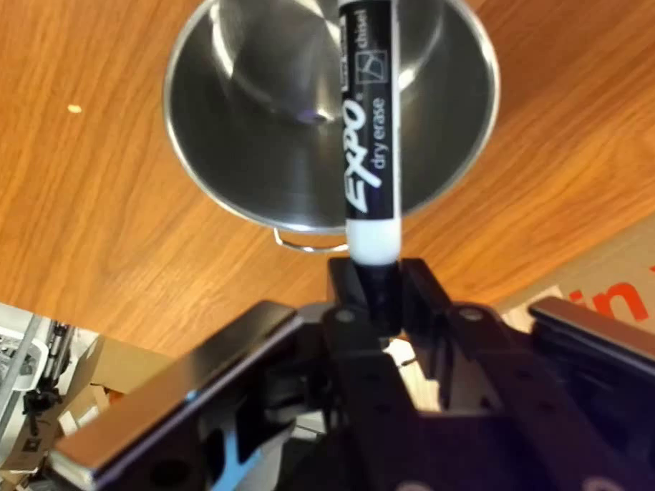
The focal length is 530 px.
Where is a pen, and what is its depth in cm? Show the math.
Location: (371, 119)
Edge pixels: (345, 157), (399, 156)
Span in pixels = sqrt((399 - 345)^2 + (157 - 156)^2) = 54 px
True span: about 1.5 cm
Distance from the camera = focal length * true span / span in pixels = 530 * 1.5 / 54 = 14.7 cm
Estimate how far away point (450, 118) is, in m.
0.175
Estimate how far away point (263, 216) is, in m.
0.189
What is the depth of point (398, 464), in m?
0.073
